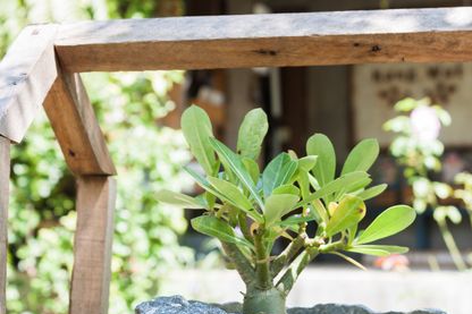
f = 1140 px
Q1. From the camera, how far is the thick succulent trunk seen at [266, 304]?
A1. 1736 mm

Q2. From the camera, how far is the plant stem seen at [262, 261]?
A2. 1739 mm

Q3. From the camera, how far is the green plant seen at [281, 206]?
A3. 1629 mm

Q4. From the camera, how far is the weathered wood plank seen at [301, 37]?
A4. 1743 mm

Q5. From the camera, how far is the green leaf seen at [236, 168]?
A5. 1702 mm

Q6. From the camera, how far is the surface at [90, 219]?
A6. 2002 mm

